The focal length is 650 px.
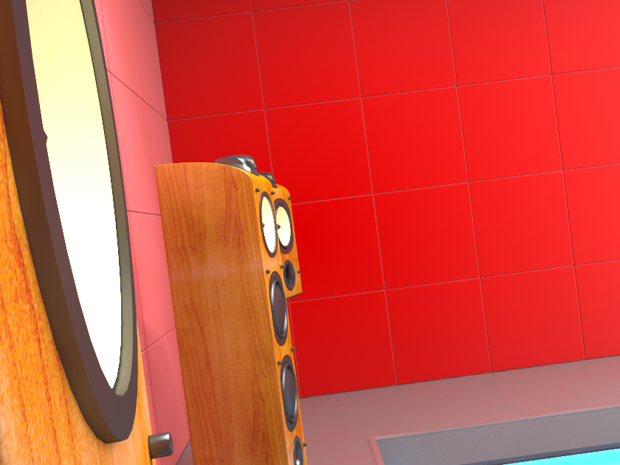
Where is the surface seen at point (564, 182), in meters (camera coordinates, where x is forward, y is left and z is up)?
(3.39, -1.33, 0.26)

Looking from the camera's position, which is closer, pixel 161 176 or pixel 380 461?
pixel 161 176

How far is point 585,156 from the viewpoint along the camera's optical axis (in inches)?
134

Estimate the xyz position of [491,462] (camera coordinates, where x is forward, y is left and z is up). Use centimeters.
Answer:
(278, -78, -99)

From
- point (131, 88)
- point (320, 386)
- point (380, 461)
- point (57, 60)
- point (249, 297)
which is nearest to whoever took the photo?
point (57, 60)

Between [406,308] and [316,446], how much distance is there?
1.04 m

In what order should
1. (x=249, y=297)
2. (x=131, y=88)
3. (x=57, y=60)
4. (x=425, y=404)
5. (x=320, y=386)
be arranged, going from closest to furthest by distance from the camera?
(x=57, y=60)
(x=249, y=297)
(x=131, y=88)
(x=425, y=404)
(x=320, y=386)

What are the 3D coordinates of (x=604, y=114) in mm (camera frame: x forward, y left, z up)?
(3394, -1535, 614)

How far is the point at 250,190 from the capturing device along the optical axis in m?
1.51

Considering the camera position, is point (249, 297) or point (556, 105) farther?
point (556, 105)

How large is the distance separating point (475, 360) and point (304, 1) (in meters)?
2.05

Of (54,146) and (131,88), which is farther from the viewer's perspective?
(131,88)

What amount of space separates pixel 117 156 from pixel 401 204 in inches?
125

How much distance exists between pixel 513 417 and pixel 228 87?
2.08m

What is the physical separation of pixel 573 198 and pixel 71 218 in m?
3.49

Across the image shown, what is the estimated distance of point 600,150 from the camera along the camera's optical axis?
3392 mm

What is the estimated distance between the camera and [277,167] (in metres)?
3.37

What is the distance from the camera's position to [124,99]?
8.28ft

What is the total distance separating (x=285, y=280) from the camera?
6.85ft

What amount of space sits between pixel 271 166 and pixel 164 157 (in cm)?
54

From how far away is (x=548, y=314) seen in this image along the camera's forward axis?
3386mm

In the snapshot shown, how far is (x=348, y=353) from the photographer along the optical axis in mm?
3373

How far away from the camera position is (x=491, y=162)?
133 inches
